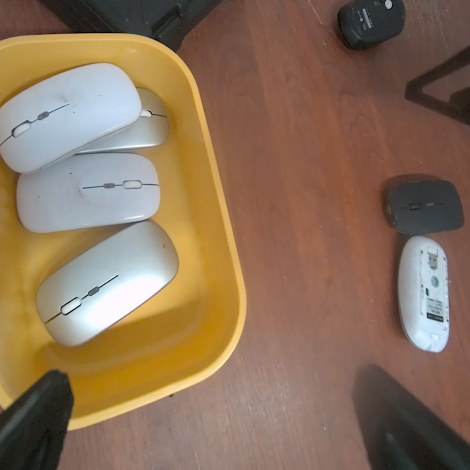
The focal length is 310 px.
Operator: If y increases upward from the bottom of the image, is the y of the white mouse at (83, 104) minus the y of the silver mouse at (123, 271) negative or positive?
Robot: positive
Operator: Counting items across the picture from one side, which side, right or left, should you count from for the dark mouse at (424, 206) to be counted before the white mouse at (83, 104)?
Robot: right
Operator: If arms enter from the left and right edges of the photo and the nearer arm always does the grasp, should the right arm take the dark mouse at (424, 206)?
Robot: yes
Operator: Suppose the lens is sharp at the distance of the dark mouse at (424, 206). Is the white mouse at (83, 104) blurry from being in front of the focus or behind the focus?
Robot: in front of the focus
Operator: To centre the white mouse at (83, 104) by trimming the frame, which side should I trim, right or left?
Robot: right
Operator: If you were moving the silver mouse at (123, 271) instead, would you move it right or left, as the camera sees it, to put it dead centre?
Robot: right
